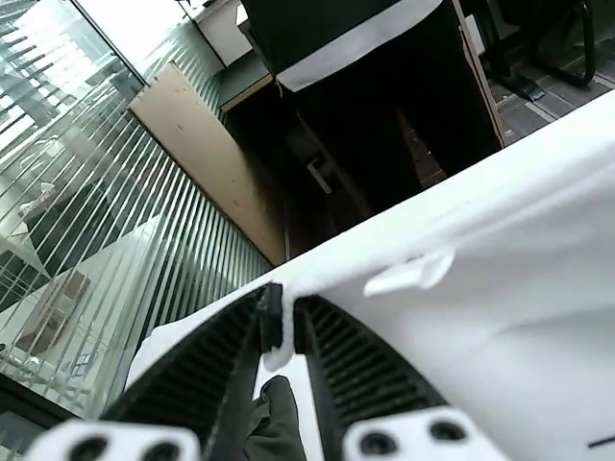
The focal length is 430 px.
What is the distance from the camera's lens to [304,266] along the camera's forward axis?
0.67 meters

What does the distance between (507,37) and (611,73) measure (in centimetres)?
56.0

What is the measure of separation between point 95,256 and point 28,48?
61.2 centimetres

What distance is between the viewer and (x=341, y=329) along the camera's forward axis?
108 mm

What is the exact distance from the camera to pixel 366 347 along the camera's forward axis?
0.10 metres

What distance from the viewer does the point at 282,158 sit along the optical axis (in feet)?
7.47

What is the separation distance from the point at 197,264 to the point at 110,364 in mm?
451

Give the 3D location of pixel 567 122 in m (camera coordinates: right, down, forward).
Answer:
(0.338, -0.141, 0.565)

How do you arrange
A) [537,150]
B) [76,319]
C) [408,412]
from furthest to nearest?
[76,319] → [537,150] → [408,412]

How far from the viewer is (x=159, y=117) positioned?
135.9cm

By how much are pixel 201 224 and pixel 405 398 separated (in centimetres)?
131.3

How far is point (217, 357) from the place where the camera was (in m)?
0.10

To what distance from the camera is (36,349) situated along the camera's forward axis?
70.2 centimetres

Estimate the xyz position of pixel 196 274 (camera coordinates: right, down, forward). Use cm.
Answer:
(-30.3, 11.8, 119.2)

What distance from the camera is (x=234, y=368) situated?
0.314 ft

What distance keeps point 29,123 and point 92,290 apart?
42.2 centimetres

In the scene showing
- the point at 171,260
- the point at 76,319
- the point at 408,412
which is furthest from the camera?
the point at 171,260

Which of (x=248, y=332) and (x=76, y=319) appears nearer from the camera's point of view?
(x=248, y=332)

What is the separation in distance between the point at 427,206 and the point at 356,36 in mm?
446

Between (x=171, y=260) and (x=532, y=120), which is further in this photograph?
(x=532, y=120)

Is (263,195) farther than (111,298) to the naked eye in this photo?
Yes

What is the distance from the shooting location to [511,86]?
2.08 meters

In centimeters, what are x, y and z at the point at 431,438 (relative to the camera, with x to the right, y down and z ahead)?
(2.1, 3.5, 7.4)
